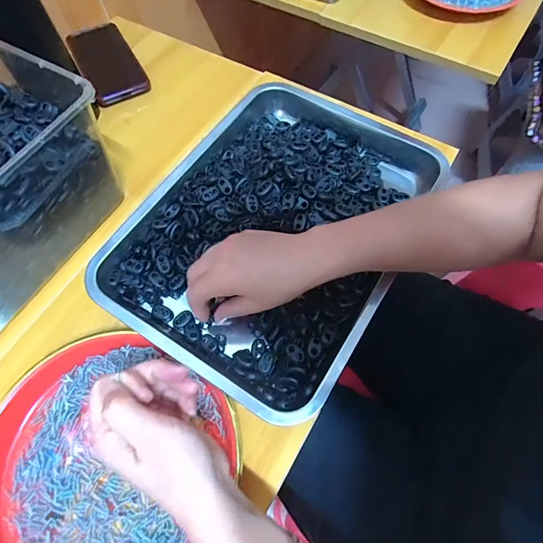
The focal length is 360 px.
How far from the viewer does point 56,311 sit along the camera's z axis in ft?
1.440

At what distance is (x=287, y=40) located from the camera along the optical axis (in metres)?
1.243

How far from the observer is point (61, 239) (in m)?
0.386

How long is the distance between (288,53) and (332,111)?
1.019 m

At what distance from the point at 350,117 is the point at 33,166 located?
363mm

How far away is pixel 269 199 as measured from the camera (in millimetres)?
387

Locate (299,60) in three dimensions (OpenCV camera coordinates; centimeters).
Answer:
(10.3, -78.8, 132.4)

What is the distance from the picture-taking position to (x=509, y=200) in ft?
0.970

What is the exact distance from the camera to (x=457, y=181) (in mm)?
1147

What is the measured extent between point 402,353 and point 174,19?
2.711ft

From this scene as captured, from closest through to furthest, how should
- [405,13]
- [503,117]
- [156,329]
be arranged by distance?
1. [156,329]
2. [405,13]
3. [503,117]

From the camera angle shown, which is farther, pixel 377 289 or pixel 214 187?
pixel 214 187

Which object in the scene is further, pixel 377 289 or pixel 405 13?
pixel 405 13

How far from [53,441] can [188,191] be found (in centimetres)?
28.2

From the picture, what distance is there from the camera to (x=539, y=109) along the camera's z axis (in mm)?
893

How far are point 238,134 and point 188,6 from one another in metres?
0.541

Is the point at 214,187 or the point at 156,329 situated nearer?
the point at 156,329

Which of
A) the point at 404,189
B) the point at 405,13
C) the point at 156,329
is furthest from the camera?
the point at 405,13

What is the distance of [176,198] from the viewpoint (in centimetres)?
41.7

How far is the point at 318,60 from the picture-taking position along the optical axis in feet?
4.188

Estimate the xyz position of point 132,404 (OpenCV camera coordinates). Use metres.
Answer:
(-0.085, 0.081, 0.217)

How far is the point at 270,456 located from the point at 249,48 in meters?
1.422

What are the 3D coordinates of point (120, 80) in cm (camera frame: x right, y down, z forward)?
(-32.0, -40.2, 74.9)
